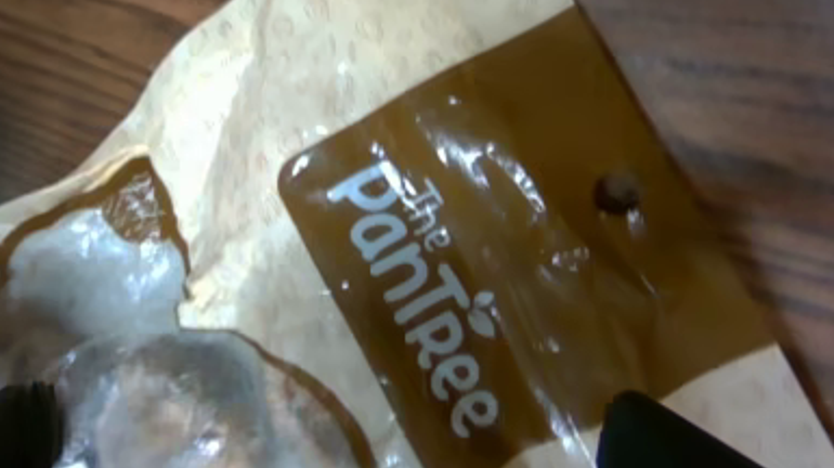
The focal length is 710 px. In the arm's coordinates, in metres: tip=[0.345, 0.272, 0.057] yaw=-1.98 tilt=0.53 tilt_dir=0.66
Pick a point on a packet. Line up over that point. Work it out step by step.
Packet: at (375, 213)
Where the gripper would land: (445, 304)
Error right in the image ≈ -0.015 m
Error up in the image ≈ 0.016 m
Image right, in the arm's axes = (cos(yaw), sin(yaw)) = (cos(-1.98), sin(-1.98)) = (-0.398, -0.917)
Image up, in the arm's axes = (-sin(yaw), cos(yaw)) = (0.917, -0.398)
Move = error right × image right + error up × image up = -0.015 × (-0.398, -0.917) + 0.016 × (0.917, -0.398) = (0.021, 0.007) m
Target = tip + move = (0.345, 0.272) + (0.021, 0.007) = (0.366, 0.279) m
Distance to move = √(0.021² + 0.007²) = 0.022 m
Lined up already (within 0.02 m)? 0.022 ≥ 0.02, so no
